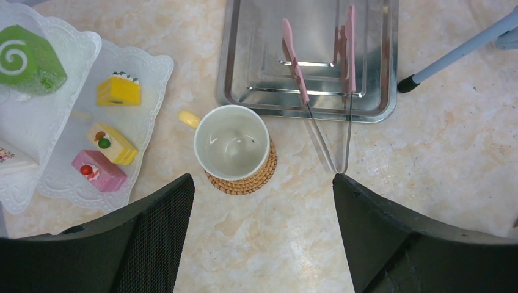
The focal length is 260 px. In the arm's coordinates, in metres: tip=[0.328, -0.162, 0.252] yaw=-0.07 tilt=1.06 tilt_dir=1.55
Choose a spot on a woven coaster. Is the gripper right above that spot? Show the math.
Woven coaster: pixel (240, 187)
Going straight down, the gripper lands at: (275, 190)
Error right in the image ≈ -0.050 m
Error up in the image ≈ 0.003 m
Image right, in the arm's axes = (cos(yaw), sin(yaw)) = (cos(-0.07), sin(-0.07)) = (0.998, -0.070)
Image up, in the arm's axes = (-sin(yaw), cos(yaw)) = (0.070, 0.998)
Move = error right · image right + error up · image up = -0.050 · (0.998, -0.070) + 0.003 · (0.070, 0.998) = (-0.050, 0.006) m
Target = tip + move = (0.328, -0.162) + (-0.050, 0.006) = (0.278, -0.156) m
Length of the move = √((-0.050)² + 0.006²) = 0.050 m
Lined up (within 0.02 m)? 0.050 ≥ 0.02, so no
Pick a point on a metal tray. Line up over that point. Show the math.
Metal tray: pixel (256, 85)
Going straight down, the gripper lands at: (275, 190)
Error right in the image ≈ -0.028 m
Error up in the image ≈ 0.156 m
Image right, in the arm's axes = (cos(yaw), sin(yaw)) = (cos(-0.07), sin(-0.07)) = (0.998, -0.070)
Image up, in the arm's axes = (-sin(yaw), cos(yaw)) = (0.070, 0.998)
Move = error right · image right + error up · image up = -0.028 · (0.998, -0.070) + 0.156 · (0.070, 0.998) = (-0.017, 0.158) m
Target = tip + move = (0.328, -0.162) + (-0.017, 0.158) = (0.311, -0.004) m
Length of the move = √((-0.017)² + 0.158²) = 0.159 m
Lined up already (within 0.02 m)? 0.159 ≥ 0.02, so no
